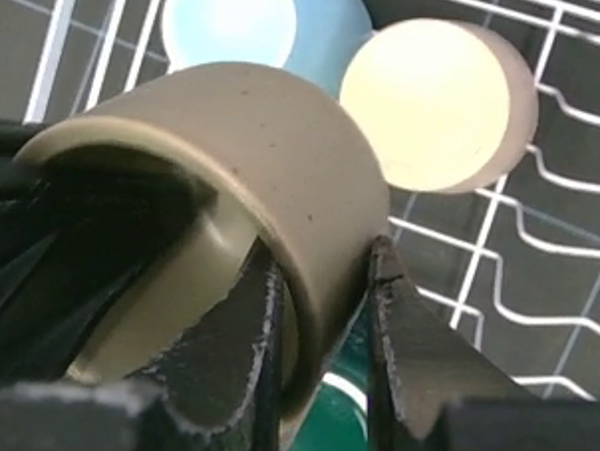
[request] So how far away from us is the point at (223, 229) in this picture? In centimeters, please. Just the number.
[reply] 17.7
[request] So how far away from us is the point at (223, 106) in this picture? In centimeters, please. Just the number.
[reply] 13.1
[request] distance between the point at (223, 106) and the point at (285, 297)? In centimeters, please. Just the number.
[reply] 3.4
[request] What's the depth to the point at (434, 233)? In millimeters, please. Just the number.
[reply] 426
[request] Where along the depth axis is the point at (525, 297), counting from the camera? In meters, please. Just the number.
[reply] 0.419
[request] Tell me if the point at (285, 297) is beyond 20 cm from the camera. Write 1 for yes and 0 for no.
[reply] 0
